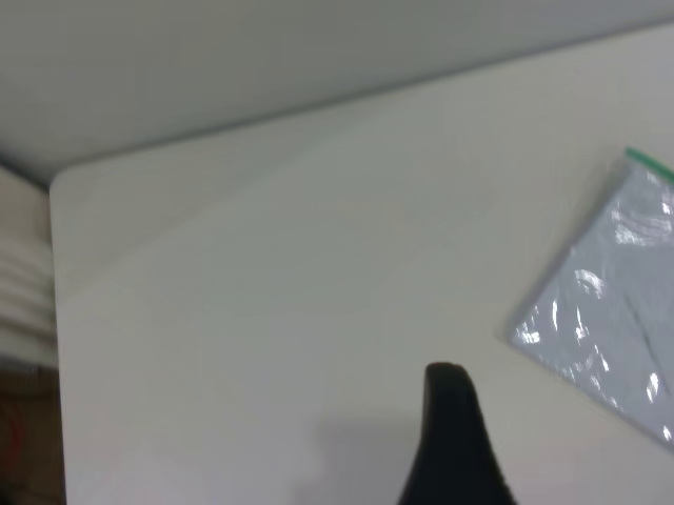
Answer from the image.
Q: Along the viewing direction, how far away is point [438, 199]?
a) 1252 millimetres
b) 698 millimetres
A: b
Q: Say the depth of point [395, 341].
a) 355 millimetres
b) 1225 millimetres
c) 2275 millimetres
d) 660 millimetres
A: d
Q: Depth reading at point [286, 17]?
a) 605 millimetres
b) 1153 millimetres
c) 317 millimetres
d) 2198 millimetres
A: a
Q: Distance of point [643, 314] from the lens?
a) 638 millimetres
b) 133 millimetres
c) 292 millimetres
d) 61 millimetres
A: a
Q: camera to point [497, 102] distance pls
a) 354 millimetres
b) 1478 millimetres
c) 723 millimetres
d) 3021 millimetres
A: c
Q: What's the camera's distance to point [212, 279]?
a) 702 millimetres
b) 1510 millimetres
A: a
Q: Say the depth of point [591, 289].
a) 650 millimetres
b) 1306 millimetres
c) 1851 millimetres
d) 921 millimetres
A: a
Q: Determine the distance from point [212, 279] to point [395, 341].
a) 104 millimetres
b) 210 millimetres
c) 52 millimetres
A: b
